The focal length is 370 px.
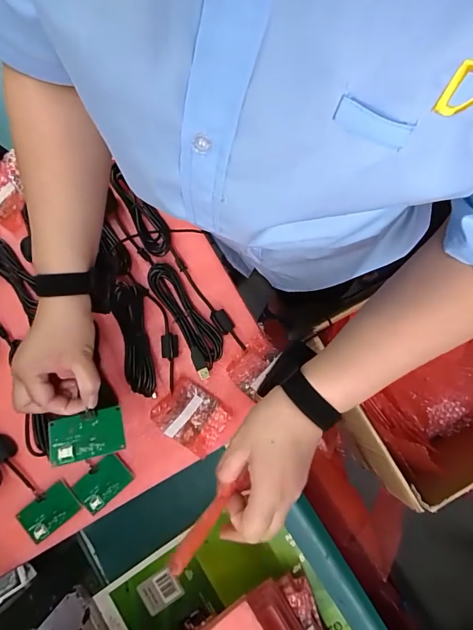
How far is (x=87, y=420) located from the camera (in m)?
0.375

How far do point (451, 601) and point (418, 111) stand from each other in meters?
1.603

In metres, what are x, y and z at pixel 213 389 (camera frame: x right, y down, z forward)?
(-0.031, 0.098, 0.486)

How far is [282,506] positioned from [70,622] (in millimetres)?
421

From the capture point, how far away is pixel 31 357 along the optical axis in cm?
35.6

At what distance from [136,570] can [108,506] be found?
152 millimetres

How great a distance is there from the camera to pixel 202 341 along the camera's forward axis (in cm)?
47.4

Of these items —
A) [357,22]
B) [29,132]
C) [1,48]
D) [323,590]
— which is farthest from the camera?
[323,590]

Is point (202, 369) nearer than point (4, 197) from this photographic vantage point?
Yes

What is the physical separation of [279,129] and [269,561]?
0.571 m

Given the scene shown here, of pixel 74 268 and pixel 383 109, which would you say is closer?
pixel 383 109

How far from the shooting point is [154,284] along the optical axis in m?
0.489

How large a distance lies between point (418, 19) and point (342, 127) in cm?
4.5

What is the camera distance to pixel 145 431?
0.483 meters

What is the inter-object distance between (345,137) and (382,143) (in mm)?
17

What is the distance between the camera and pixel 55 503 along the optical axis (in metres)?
0.461

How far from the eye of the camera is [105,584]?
0.538 m

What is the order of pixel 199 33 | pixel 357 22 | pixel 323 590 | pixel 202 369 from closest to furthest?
1. pixel 357 22
2. pixel 199 33
3. pixel 202 369
4. pixel 323 590

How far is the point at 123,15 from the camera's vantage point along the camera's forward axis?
17.6 cm

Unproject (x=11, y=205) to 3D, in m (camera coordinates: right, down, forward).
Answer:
(-0.318, -0.154, 0.527)

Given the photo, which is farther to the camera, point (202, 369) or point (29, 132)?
point (202, 369)

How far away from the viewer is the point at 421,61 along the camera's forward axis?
14.6 centimetres

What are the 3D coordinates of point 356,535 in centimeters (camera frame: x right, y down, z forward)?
(24.2, 44.5, 75.4)
